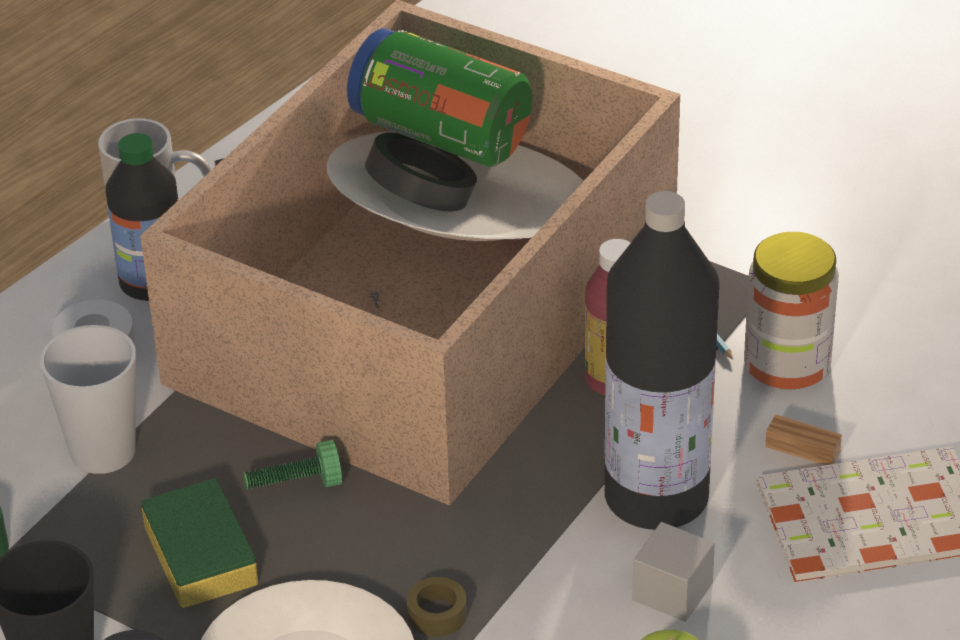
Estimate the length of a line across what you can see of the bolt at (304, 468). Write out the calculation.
Physical span ≈ 7.9 cm
Opposite edges: (245, 481), (338, 461)
Span in the image = √((338 - 245)² + (481 - 461)²) = 95 px
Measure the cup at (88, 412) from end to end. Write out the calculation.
Physical span ≈ 12.5 cm
Opposite edges: (88, 325), (88, 471)
Span in the image = 471 - 325 = 146 px
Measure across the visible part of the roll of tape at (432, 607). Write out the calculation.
Physical span ≈ 4.7 cm
Opposite edges: (407, 607), (466, 607)
Span in the image = 466 - 407 = 59 px
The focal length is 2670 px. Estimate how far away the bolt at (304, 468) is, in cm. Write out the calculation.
Depth = focal length × physical span / span in the image = 2670 × 7.9 / 95 = 222.0 cm
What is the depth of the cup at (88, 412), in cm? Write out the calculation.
Depth = focal length × physical span / span in the image = 2670 × 12.5 / 146 = 228.6 cm
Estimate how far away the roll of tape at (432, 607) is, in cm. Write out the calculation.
Depth = focal length × physical span / span in the image = 2670 × 4.7 / 59 = 212.7 cm
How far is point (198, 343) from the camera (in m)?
2.289
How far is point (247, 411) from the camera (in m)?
2.310
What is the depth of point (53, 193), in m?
3.854
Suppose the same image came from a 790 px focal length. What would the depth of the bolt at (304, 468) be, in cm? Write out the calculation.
Depth = focal length × physical span / span in the image = 790 × 7.9 / 95 = 65.7 cm
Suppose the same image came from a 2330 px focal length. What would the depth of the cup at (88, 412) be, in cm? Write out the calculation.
Depth = focal length × physical span / span in the image = 2330 × 12.5 / 146 = 199.5 cm
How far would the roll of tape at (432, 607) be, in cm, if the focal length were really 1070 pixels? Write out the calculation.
Depth = focal length × physical span / span in the image = 1070 × 4.7 / 59 = 85.2 cm
